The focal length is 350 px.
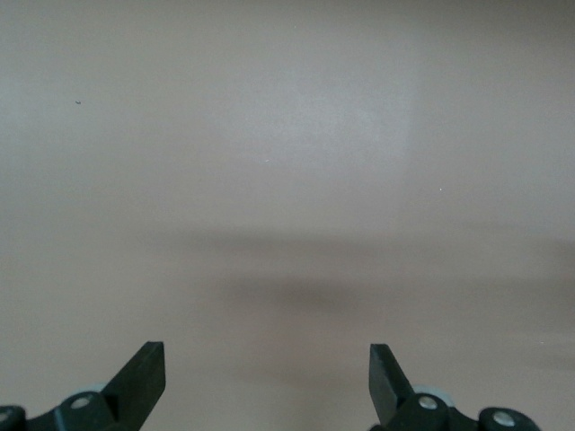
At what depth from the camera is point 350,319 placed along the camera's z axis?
0.573 meters

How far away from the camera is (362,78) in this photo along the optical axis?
1.691ft

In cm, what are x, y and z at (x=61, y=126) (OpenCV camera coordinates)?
(-36.0, -14.7, 54.3)

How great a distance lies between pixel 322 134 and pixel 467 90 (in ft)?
0.731

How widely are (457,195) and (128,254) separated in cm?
53.6

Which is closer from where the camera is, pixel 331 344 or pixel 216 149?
pixel 216 149

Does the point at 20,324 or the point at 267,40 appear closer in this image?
the point at 267,40

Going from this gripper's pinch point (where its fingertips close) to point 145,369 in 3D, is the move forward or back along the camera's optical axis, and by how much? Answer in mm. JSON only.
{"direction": "back", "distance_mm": 34}

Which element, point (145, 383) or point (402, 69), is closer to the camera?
point (145, 383)

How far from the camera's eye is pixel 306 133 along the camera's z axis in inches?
20.90

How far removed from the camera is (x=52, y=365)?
23.82 inches

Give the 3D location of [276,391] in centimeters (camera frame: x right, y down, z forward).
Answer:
(-2.4, 29.6, 59.7)

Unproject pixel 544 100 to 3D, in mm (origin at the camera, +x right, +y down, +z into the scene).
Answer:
(376, -176, 510)

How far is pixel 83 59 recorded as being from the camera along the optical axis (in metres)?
0.526

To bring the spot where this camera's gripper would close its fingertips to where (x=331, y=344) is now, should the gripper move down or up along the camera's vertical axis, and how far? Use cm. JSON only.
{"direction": "down", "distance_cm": 14.7}

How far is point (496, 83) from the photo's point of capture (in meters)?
0.509

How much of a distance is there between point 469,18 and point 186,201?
1.642ft

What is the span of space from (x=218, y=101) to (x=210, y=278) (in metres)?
0.281

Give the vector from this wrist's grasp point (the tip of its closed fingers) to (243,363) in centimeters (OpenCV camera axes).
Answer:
(-7.0, 18.3, 42.8)

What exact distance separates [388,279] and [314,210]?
6.45 inches

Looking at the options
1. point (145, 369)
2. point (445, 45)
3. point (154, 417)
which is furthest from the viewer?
point (154, 417)

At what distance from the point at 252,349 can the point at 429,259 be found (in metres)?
0.327

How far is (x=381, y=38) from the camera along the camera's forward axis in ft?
1.660

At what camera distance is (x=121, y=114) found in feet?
1.760

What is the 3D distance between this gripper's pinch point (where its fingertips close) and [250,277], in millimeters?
409

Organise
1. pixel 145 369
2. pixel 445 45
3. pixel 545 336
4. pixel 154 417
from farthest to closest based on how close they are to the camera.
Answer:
pixel 154 417, pixel 545 336, pixel 445 45, pixel 145 369

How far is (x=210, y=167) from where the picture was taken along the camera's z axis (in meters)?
0.544
